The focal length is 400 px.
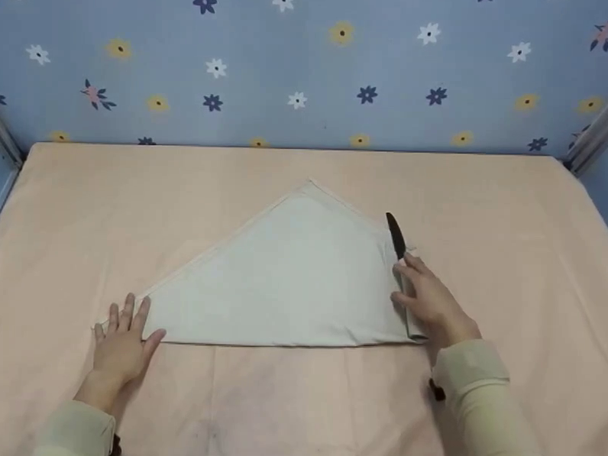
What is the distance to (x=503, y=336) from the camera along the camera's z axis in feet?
2.17

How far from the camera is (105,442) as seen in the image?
42.9 cm

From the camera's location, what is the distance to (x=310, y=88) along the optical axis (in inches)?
30.37

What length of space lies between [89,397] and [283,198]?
1.535 feet

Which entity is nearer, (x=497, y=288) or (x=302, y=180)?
(x=497, y=288)

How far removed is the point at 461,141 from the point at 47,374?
874 mm

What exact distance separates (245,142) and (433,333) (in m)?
0.52

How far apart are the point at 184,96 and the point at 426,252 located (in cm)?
53.7

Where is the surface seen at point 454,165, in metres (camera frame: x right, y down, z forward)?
(0.311, -0.130, 0.879)

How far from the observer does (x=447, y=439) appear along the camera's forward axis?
0.56 meters

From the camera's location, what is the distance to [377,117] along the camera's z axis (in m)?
0.83

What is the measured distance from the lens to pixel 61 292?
0.62m

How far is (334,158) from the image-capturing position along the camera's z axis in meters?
0.86

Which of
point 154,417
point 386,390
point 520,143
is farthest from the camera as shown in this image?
point 520,143

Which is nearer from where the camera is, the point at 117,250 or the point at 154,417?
the point at 154,417

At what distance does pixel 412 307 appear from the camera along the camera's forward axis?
61.7cm

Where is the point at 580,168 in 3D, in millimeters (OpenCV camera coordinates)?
(588, -127, 929)

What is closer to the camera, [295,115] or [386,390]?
[386,390]

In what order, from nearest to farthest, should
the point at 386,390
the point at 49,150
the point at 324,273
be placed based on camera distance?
1. the point at 386,390
2. the point at 324,273
3. the point at 49,150

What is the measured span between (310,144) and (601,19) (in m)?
0.51

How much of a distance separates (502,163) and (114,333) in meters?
0.82

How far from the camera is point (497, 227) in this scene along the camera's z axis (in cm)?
79.0

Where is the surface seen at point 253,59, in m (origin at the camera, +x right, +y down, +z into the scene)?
(-0.092, -0.300, 0.716)
